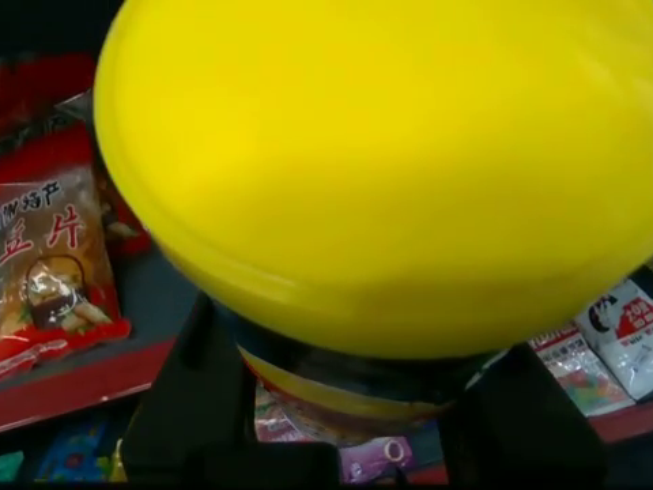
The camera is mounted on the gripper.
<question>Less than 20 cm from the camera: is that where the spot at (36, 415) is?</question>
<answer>Nope.</answer>
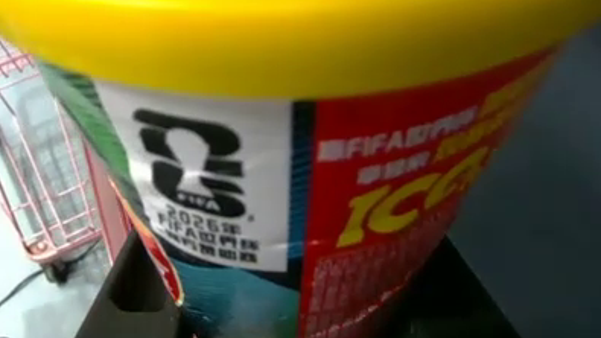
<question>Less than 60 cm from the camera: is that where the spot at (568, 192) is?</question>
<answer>Yep.</answer>
